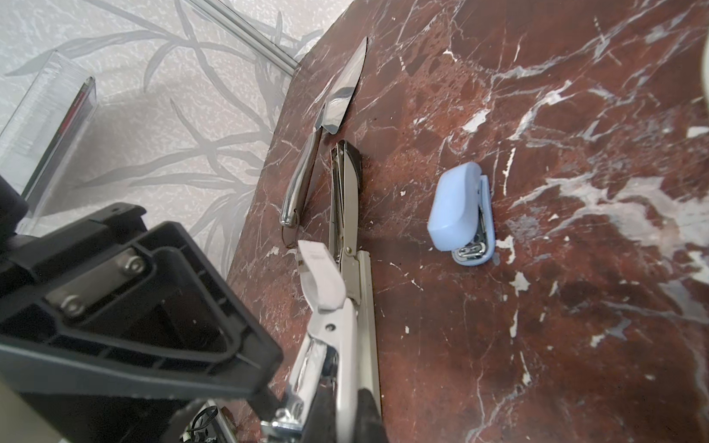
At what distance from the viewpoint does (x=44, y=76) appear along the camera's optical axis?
43.8 centimetres

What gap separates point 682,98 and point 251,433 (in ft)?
1.43

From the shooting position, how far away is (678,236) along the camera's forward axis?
12.9 centimetres

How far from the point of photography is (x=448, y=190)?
18.8 cm

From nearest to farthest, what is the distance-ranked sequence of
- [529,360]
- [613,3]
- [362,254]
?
[529,360]
[613,3]
[362,254]

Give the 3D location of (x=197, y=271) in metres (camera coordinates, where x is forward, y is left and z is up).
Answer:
(0.111, 0.062, -0.018)

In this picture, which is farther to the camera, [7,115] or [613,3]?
[7,115]

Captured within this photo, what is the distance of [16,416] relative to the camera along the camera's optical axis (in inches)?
3.85

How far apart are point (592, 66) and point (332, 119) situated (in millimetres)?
295

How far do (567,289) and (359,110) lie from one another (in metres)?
0.32

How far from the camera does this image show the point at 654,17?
0.17 m

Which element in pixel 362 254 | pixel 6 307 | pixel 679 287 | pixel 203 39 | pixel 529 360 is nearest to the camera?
pixel 6 307

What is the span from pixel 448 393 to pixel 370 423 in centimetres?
12.5

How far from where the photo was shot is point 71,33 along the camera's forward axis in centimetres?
54.6

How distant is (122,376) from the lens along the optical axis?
75mm

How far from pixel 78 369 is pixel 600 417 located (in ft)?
0.63

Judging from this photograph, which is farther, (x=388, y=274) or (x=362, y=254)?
(x=362, y=254)

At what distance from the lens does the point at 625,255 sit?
5.48 inches

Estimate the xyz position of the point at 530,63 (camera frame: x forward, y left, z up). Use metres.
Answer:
(0.217, -0.123, 0.103)

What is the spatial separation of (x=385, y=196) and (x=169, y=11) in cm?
70.5

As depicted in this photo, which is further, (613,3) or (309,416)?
(613,3)

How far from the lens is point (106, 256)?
102mm

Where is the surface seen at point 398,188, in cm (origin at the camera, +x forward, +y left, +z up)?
(28.0, -4.1, 2.9)
